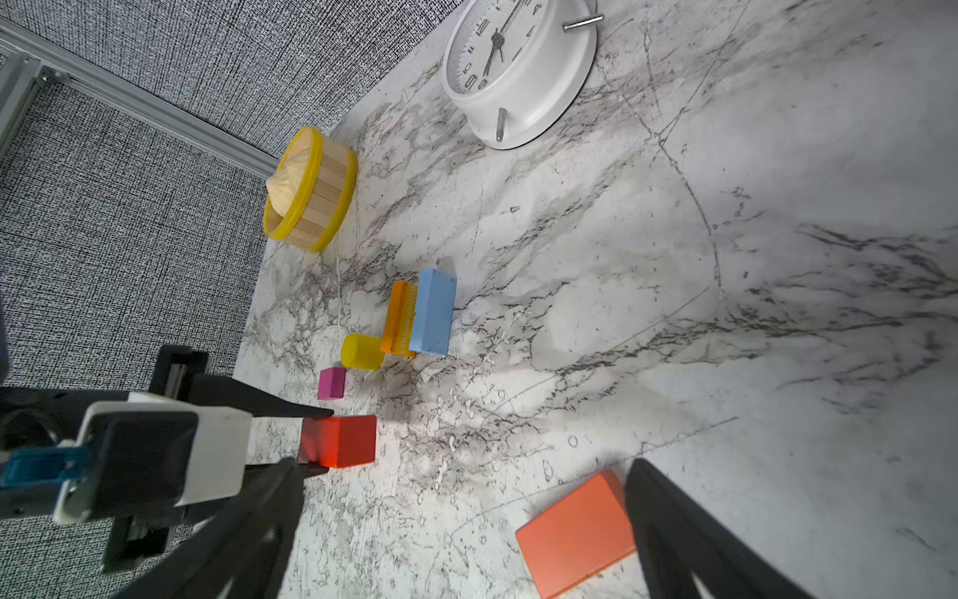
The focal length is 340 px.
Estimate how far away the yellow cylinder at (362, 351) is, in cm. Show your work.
Real size ≈ 3.9 cm
Endpoints: (341, 349), (383, 353)
Apparent size = √((383 − 341)² + (353 − 349)²) = 42 px
Depth = focal length × real size / apparent size = 340 × 3.9 / 42 = 31.6 cm
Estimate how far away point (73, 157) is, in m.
0.583
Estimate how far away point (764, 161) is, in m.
0.155
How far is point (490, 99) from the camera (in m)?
0.233
